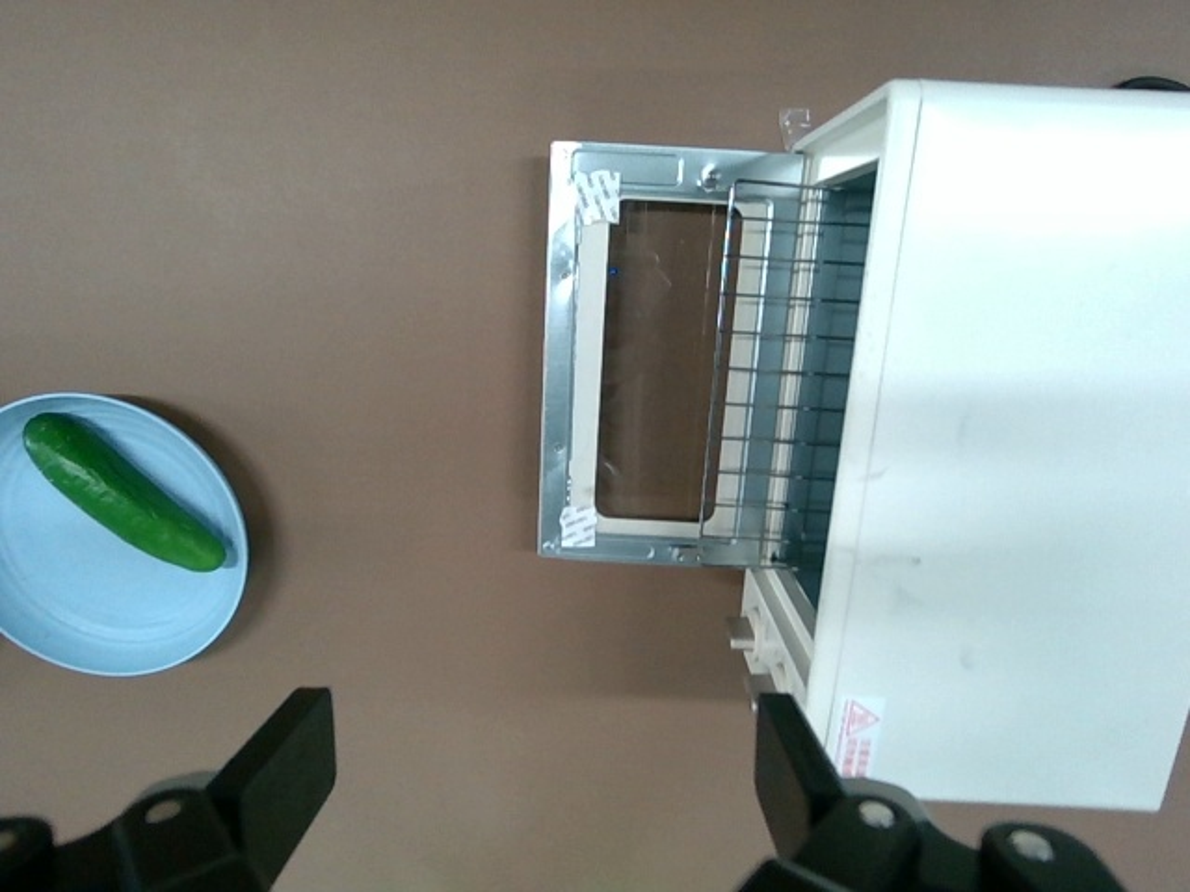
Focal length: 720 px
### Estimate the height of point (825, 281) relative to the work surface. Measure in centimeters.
4.7cm

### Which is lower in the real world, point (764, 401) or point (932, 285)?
Point (764, 401)

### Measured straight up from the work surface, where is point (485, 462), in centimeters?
0.0cm

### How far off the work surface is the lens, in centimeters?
53.1cm

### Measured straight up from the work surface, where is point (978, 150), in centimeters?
21.4cm

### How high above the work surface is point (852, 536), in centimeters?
21.0cm

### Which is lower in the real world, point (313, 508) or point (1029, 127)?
Point (313, 508)

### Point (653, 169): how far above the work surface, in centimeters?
4.2cm

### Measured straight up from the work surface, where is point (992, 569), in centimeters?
21.2cm

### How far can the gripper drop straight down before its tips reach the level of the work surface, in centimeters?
39.4cm

